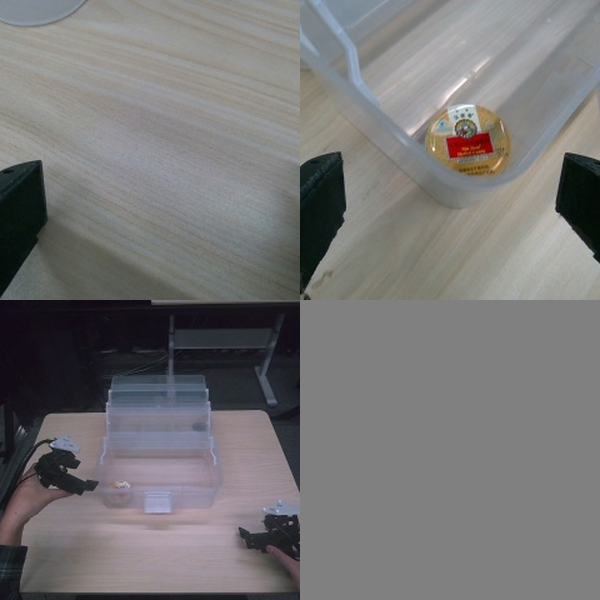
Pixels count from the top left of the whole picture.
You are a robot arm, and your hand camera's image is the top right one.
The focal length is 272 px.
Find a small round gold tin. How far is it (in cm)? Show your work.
Position in the image: (467, 139)
Edge pixels: (431, 123), (509, 154)
Apparent size = √((509 - 431)² + (154 - 123)²) = 84 px
Actual size ≈ 6.8 cm
Distance = focal length × actual size / apparent size = 272 × 6.8 / 84 = 22.0 cm
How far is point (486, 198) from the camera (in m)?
0.231
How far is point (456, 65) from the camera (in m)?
0.281
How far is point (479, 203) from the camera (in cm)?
22.9
